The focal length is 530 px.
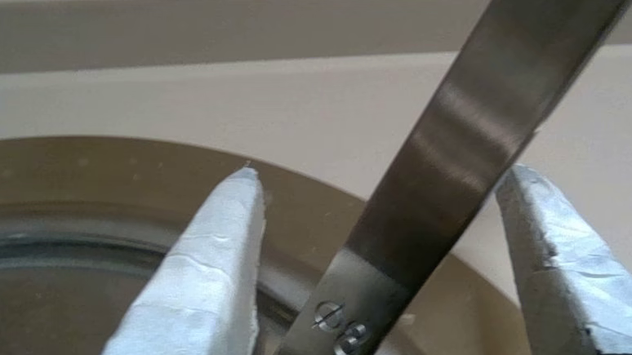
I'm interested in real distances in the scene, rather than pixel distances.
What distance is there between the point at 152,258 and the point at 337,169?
0.070m

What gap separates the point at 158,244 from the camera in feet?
0.484

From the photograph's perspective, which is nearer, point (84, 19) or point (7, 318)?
point (7, 318)

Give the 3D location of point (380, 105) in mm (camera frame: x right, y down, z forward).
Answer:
(25, -28, 209)

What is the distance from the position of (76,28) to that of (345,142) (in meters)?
0.107

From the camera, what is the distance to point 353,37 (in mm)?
222

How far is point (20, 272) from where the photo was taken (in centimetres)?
14.3

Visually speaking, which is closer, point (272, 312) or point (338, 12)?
point (272, 312)

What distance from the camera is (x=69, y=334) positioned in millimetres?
130

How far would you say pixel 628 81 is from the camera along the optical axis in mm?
226

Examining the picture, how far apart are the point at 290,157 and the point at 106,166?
0.198 ft

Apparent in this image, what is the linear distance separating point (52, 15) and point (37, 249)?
0.093 meters

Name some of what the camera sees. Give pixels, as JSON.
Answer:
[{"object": "bronze ring", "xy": [55, 174]}, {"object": "slanted ladle handle", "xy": [465, 134]}]

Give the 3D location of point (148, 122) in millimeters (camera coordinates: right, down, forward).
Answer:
(-60, -19, 195)

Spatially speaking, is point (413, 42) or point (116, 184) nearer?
point (116, 184)

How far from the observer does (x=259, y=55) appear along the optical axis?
8.71 inches

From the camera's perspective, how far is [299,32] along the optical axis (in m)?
0.217

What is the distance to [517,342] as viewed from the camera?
0.136m
